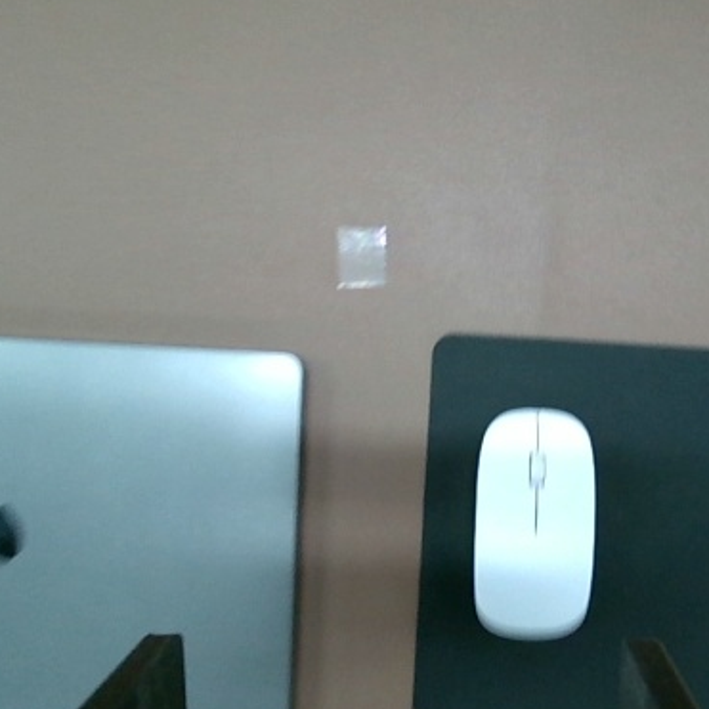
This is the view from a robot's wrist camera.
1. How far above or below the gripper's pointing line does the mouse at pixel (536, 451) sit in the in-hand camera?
up by 0.2 inches
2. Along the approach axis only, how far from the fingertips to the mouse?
8.2 inches
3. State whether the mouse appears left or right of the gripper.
right
